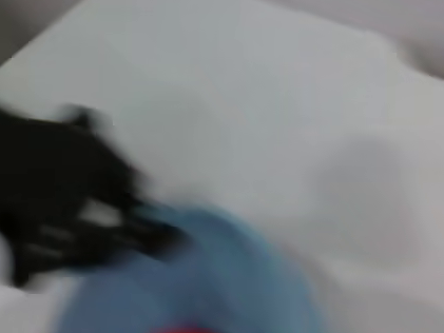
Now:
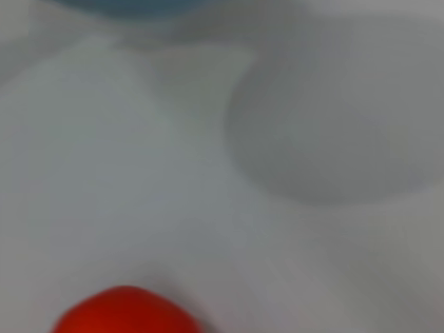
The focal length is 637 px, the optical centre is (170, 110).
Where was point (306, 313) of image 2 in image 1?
out of view
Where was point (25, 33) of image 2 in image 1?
out of view
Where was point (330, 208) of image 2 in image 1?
out of view
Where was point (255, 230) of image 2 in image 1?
out of view
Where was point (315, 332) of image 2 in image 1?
out of view
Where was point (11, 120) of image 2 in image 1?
out of view
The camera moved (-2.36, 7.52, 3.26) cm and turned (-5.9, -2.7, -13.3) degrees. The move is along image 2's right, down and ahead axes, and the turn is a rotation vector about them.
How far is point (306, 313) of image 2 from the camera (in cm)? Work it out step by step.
Same point in image 1: out of view, so can't triangulate
Depth by eye ≈ 29.3 cm
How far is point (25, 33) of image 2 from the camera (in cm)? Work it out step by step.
Same point in image 1: out of view, so can't triangulate
Depth by eye ≈ 52.1 cm
